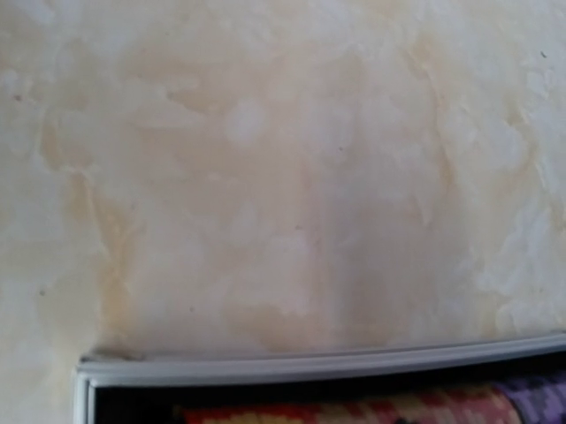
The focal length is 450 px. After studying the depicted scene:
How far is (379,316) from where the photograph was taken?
0.503ft

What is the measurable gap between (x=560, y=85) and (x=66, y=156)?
0.801ft

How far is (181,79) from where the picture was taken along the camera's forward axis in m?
0.144

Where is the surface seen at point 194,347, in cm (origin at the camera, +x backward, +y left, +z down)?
(-13.0, 2.5, 4.0)

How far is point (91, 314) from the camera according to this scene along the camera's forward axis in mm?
121

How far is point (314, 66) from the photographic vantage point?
164 millimetres

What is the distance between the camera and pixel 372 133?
0.548 ft

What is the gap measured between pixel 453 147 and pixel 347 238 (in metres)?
0.066

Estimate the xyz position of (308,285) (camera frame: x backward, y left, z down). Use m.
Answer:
(-0.146, -0.010, 0.024)

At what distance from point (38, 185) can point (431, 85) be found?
0.509ft

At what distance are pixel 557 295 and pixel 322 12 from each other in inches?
6.46

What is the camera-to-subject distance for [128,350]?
12.3 cm

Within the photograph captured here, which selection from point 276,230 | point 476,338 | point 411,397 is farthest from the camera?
point 476,338

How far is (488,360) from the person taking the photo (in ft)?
0.420

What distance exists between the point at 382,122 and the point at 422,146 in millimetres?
20

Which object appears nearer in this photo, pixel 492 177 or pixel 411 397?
pixel 411 397

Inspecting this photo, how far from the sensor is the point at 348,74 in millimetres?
168

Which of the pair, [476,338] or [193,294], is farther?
[476,338]

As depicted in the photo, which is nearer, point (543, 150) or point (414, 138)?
point (414, 138)

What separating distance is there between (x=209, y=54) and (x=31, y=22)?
0.061m

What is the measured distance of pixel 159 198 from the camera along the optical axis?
13.5cm

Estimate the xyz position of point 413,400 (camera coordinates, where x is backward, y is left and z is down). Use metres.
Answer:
(-0.115, -0.037, 0.051)

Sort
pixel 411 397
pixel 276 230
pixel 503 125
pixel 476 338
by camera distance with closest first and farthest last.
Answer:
1. pixel 411 397
2. pixel 276 230
3. pixel 476 338
4. pixel 503 125
